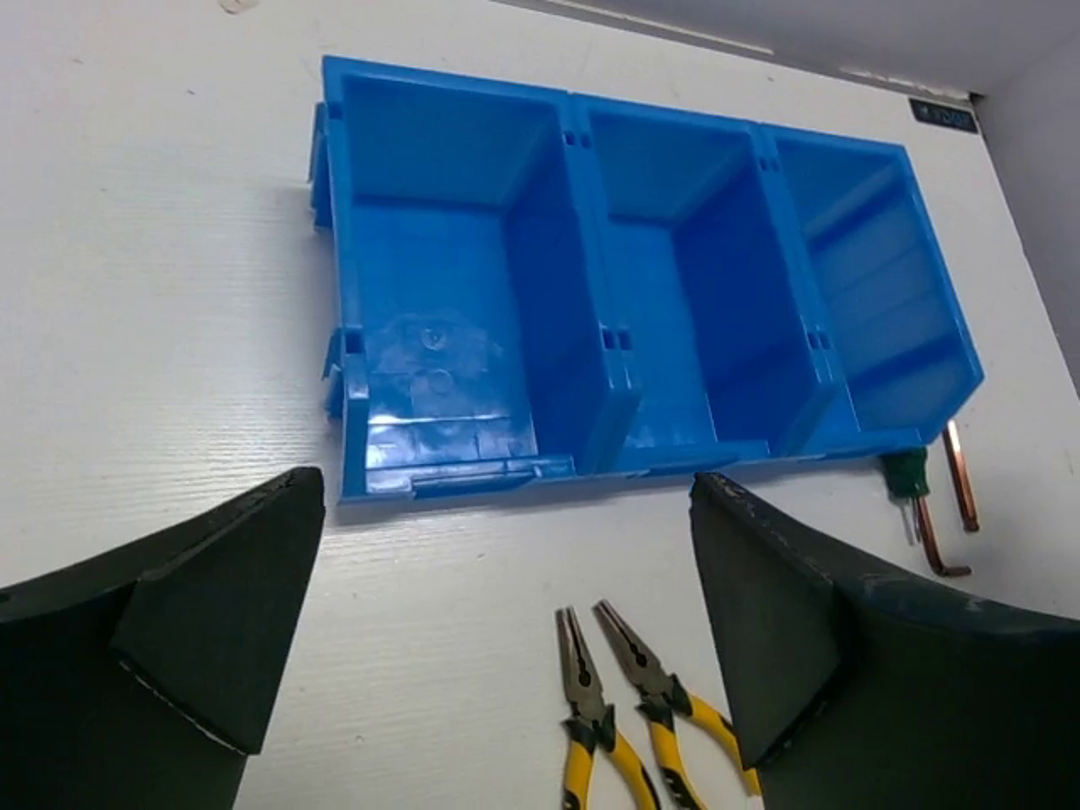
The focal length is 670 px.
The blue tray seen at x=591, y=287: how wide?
24.1 centimeters.
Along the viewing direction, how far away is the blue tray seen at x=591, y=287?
38.4 centimeters.
